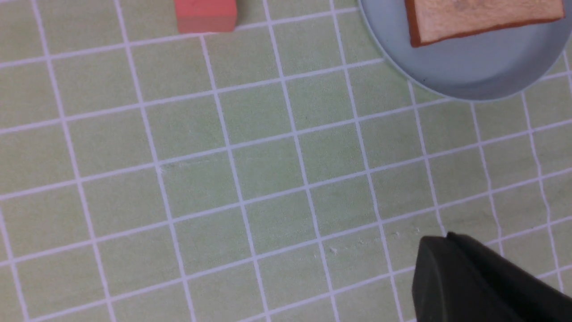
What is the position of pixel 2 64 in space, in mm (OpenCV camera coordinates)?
(-176, -63, 249)

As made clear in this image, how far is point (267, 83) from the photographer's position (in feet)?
0.934

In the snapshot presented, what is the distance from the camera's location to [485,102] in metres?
0.299

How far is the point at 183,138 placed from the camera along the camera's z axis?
272 mm

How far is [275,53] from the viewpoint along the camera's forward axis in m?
0.286

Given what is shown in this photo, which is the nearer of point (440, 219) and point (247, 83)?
point (247, 83)

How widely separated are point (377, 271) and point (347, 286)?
26 mm

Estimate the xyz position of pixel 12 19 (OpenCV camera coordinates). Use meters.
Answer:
(-0.171, -0.091, 0.250)

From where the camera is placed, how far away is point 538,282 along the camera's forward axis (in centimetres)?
8.8

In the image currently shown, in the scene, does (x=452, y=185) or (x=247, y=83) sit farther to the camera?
(x=452, y=185)

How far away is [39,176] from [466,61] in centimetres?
31.4

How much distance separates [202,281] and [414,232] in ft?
0.527

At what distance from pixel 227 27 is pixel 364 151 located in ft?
0.428

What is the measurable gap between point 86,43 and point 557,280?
40.1 cm

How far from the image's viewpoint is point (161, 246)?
26.9 centimetres

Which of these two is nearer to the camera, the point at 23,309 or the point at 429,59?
the point at 23,309

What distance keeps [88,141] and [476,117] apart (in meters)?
0.284

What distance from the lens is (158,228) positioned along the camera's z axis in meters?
0.269

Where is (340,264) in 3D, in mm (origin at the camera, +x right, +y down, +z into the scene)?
(39, 72, 296)

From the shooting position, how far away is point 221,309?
0.911 feet

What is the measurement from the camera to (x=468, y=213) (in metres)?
0.319
